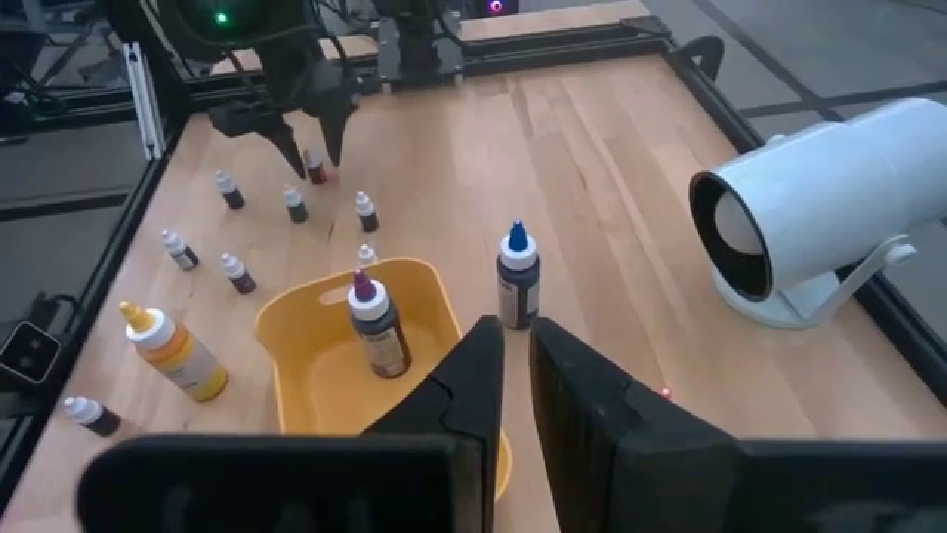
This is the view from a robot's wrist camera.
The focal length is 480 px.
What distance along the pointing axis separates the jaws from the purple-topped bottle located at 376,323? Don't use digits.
two hundred eighteen millimetres
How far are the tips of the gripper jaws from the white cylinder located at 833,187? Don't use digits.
three hundred fifteen millimetres
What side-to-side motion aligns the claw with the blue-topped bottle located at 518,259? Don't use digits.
right: twenty-four millimetres
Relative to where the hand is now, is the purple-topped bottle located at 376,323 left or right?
left
